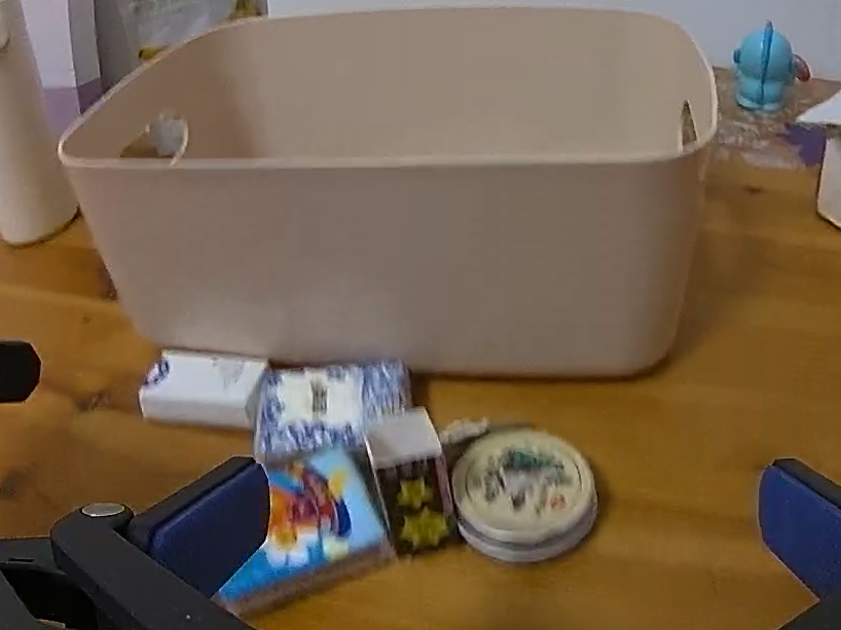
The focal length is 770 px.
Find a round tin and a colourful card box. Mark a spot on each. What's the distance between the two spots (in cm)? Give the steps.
Round tin: pixel (524, 493), depth ≈ 27.0 cm
Colourful card box: pixel (316, 527), depth ≈ 25.7 cm
Difference across the image ≈ 7.5 cm
Depth difference = 27.0 - 25.7 = 1.3 cm
Straight-line distance = √(difference across the image² + depth difference²) = √(7.5² + 1.3²) = 7.6 cm
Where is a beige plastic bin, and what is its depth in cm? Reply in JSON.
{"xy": [388, 204], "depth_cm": 27.9}
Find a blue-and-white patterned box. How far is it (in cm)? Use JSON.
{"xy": [331, 399], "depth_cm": 31.0}
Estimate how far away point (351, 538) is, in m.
0.255
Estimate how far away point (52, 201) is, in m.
0.462
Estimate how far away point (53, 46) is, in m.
0.690
